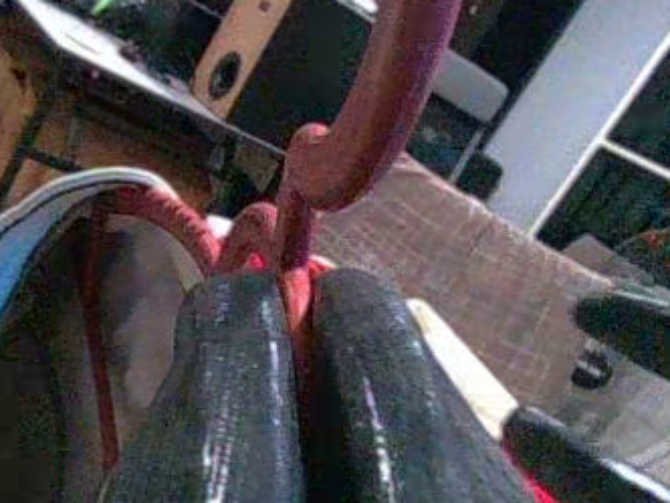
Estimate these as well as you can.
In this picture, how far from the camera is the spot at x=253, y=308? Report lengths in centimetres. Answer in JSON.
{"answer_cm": 8.1}

